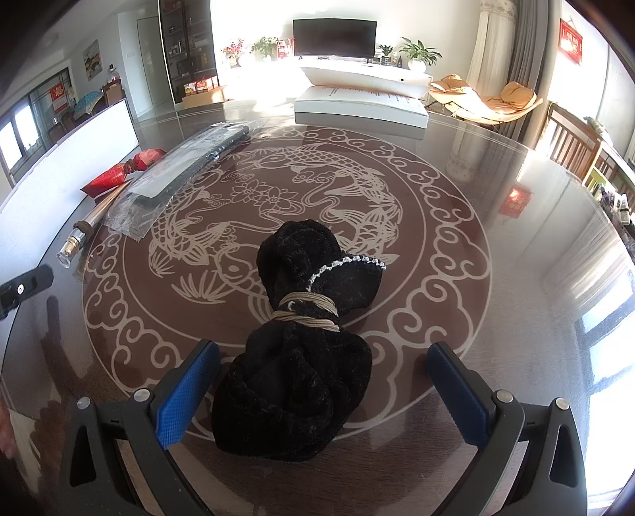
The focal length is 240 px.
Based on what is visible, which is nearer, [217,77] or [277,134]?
[277,134]

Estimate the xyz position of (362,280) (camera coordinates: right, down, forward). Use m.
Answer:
(0.020, 0.004, 0.120)

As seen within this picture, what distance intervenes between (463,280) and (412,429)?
10.1 cm

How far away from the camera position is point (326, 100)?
313mm

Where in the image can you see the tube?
(85, 232)

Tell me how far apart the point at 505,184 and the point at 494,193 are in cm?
5.0

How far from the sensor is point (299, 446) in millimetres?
66

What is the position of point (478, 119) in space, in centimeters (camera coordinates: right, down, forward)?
(123.1, -119.6, 134.0)

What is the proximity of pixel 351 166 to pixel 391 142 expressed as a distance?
0.093 metres

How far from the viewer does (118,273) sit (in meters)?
0.147

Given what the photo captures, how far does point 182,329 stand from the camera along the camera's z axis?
0.123 meters

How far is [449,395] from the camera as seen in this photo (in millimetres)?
82

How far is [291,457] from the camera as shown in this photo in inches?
2.80

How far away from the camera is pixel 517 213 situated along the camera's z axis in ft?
0.644

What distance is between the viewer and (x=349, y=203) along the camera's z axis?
187mm

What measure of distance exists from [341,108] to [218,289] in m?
0.334

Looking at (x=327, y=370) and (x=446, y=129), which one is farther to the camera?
(x=446, y=129)

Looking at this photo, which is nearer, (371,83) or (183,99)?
(371,83)

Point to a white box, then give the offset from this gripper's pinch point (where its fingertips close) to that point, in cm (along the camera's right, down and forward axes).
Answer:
(361, 105), offset (6.1, -29.3, 18.1)

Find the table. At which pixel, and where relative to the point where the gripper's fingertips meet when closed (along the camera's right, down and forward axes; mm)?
[515, 278], offset (150, -32, 16)
